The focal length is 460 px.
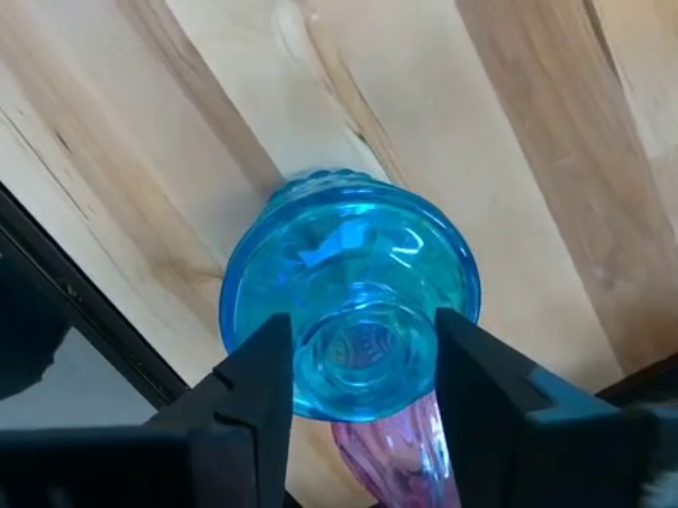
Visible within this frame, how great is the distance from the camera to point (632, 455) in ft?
0.145

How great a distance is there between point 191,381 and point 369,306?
0.146 m

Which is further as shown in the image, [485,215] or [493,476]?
[485,215]

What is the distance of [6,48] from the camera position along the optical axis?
16.0 centimetres

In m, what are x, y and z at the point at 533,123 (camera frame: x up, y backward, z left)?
(0.052, -0.187, -0.078)

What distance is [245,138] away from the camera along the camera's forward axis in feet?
0.589

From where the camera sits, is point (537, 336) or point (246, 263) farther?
point (537, 336)

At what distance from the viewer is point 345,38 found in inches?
6.68

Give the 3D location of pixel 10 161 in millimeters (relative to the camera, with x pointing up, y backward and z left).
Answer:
(37, -173, 130)

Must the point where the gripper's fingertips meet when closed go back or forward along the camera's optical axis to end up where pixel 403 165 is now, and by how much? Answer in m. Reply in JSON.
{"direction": "forward", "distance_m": 0.079}

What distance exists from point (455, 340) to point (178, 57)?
0.144 meters

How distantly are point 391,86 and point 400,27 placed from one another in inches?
0.82

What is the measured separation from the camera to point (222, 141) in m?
0.179

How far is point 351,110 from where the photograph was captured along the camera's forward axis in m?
0.179

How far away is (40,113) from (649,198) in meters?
0.252

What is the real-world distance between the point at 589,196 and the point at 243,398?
0.615 ft

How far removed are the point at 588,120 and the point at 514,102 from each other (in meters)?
0.032

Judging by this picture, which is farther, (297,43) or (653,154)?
(653,154)

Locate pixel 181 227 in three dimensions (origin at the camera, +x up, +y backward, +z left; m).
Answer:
(0.011, -0.190, 0.066)

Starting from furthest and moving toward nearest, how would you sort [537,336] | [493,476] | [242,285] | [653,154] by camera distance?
[537,336] > [653,154] > [242,285] > [493,476]

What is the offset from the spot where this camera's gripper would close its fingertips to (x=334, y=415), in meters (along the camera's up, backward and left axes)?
(-0.020, 0.000, 0.007)

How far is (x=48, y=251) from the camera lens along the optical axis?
0.612 ft

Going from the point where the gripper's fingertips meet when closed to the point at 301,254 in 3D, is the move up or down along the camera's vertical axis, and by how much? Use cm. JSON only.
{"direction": "up", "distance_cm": 1.8}

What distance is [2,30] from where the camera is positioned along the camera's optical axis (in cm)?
15.8

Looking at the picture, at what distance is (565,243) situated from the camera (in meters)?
0.208

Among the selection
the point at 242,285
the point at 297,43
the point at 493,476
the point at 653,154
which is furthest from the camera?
the point at 653,154

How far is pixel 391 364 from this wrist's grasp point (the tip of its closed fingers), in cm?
1.0
